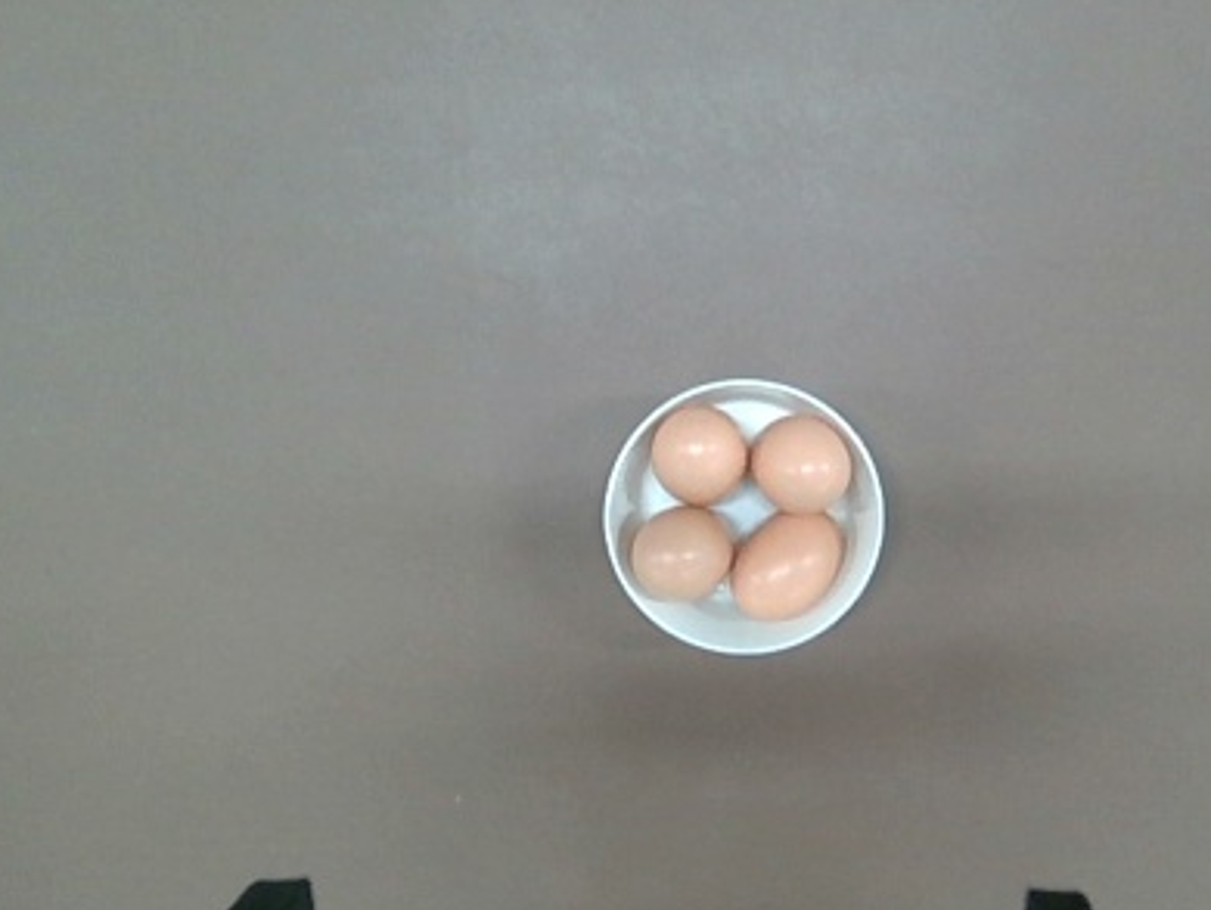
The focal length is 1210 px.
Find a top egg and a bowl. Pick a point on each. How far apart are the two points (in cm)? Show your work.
Top egg: pixel (700, 442), depth ≈ 50.7 cm
Bowl: pixel (706, 625), depth ≈ 53.1 cm
Gap in the image plane ≈ 8.0 cm
Depth gap = 53.1 − 50.7 = 2.4 cm
Straight-line distance = √(gap in the image plane² + depth gap²) = √(8.0² + 2.4²) = 8.4 cm
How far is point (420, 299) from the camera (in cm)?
54.5
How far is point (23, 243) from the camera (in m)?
0.538
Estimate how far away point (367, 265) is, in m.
0.542
